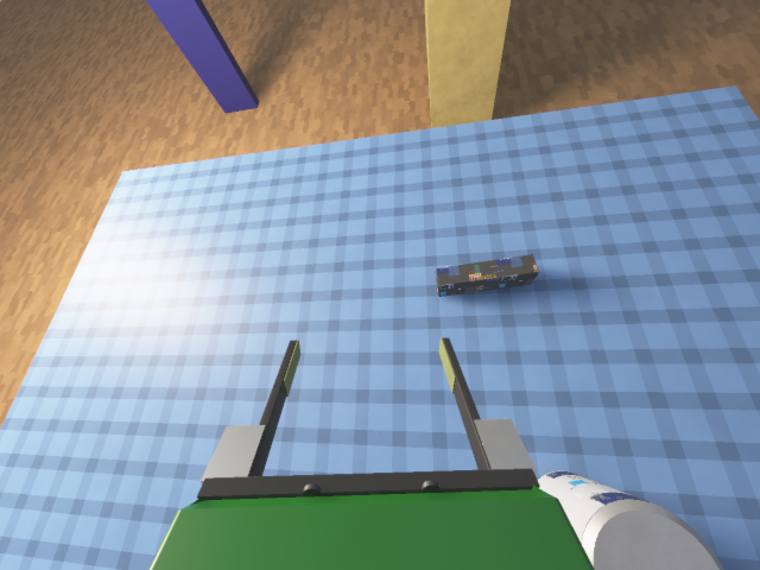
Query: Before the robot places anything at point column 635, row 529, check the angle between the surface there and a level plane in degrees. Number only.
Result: 0
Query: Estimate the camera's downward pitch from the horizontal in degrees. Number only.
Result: 64
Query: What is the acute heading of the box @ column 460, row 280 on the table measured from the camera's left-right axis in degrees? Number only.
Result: 4
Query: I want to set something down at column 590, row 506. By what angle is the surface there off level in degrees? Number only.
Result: 90
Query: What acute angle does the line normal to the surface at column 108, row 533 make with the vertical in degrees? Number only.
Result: 0
